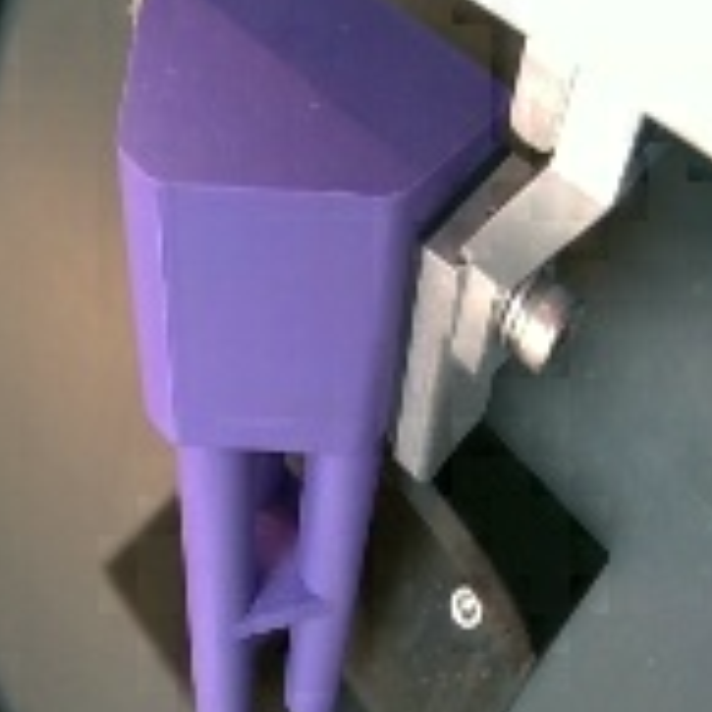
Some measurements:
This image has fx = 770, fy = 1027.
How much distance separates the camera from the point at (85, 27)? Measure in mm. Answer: 299 millimeters
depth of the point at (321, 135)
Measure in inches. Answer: 4.9 inches
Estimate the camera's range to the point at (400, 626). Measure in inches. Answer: 9.3 inches
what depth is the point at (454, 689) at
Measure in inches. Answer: 9.0 inches
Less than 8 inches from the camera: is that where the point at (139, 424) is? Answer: no
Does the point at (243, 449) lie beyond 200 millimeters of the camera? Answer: no
